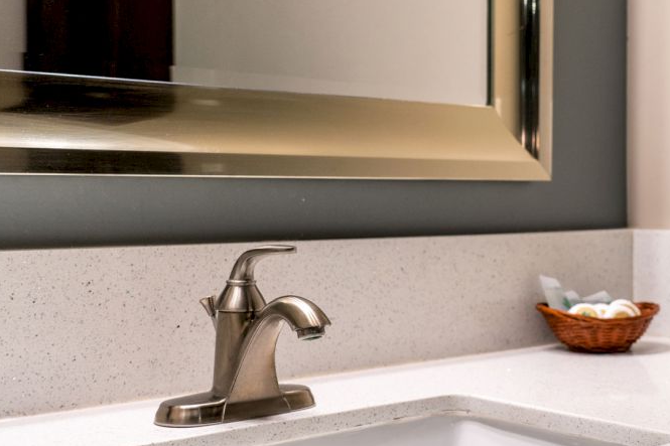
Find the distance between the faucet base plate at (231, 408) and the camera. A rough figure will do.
128 cm
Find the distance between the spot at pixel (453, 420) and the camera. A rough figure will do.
138 cm
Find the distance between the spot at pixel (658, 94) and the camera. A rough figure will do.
183 cm
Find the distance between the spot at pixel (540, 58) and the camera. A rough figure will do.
173 cm
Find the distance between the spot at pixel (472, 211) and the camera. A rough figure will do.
166 cm
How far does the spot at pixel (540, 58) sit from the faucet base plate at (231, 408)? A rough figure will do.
65 cm
